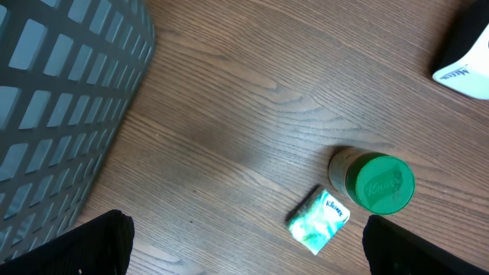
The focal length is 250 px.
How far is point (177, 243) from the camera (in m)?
0.35
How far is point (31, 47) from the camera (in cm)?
12.9
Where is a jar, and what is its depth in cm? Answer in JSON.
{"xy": [372, 183], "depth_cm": 26.4}
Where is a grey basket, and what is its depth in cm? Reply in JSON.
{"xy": [62, 92], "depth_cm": 16.7}
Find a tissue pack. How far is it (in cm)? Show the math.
Location: (320, 222)
Opposite edges: (298, 241), (336, 199)
Size in pixels = √((336 − 298)² + (241 − 199)²) = 57 px
True size ≈ 7.4 cm
Depth = focal length × true size ÷ size in pixels = 250 × 7.4 ÷ 57 = 32.5 cm
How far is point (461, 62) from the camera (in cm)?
28.7
